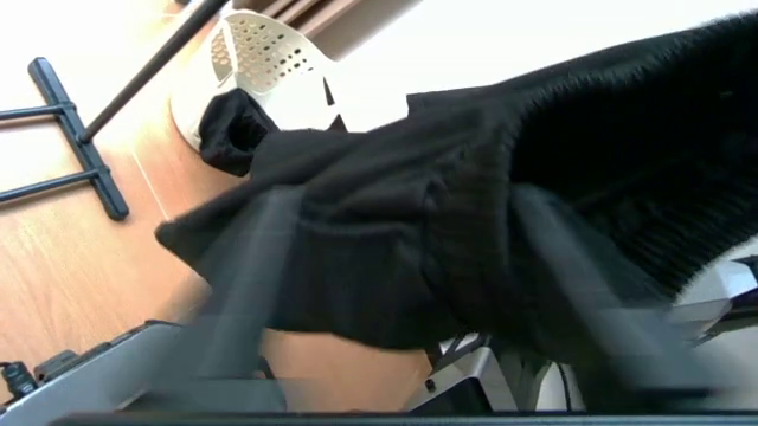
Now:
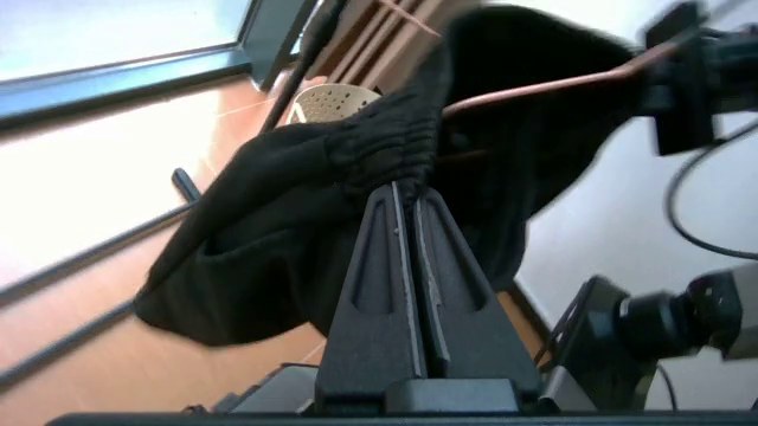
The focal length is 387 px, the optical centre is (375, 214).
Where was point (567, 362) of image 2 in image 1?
[493, 339]
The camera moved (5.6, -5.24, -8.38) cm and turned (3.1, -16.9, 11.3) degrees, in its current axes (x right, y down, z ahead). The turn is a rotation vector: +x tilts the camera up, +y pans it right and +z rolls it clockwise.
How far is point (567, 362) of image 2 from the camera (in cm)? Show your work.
In image 1: (493, 339)
Lens distortion: small
Corrected for the turn = (493, 339) rotated by (-3.1, 16.9, -11.3) degrees = (669, 342)
Shift in x = 669 - 567 = 102 px
Pixels from centre = 669 - 375 = 294 px
Depth = (focal length * move right - pixels from centre * move ahead) / shift = (387 * 5.6 - 294 * (-8.38)) / 102 = (2167.2 - (-2463.72)) / 102 = 4630.92 / 102 = 45.4 cm
